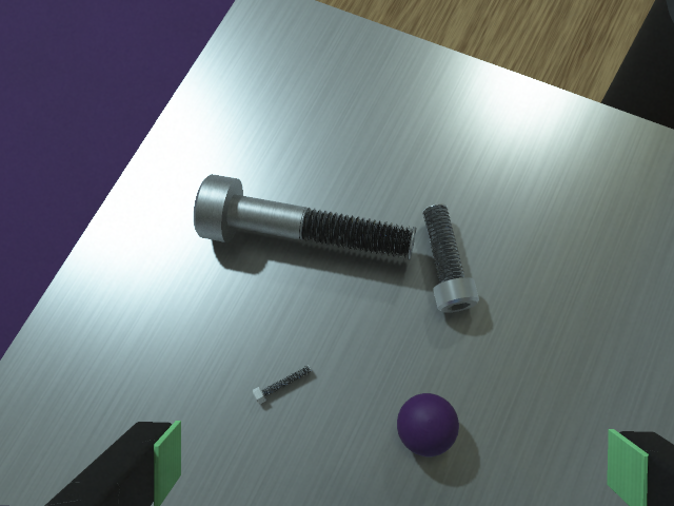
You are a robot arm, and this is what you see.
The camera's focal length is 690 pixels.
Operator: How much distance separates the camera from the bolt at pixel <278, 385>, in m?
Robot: 0.303
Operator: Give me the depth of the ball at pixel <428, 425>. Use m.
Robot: 0.273
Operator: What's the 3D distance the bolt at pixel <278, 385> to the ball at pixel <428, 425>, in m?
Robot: 0.070
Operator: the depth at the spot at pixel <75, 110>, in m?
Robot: 0.366
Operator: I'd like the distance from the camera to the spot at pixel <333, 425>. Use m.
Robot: 0.300
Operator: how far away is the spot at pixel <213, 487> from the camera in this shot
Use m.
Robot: 0.295
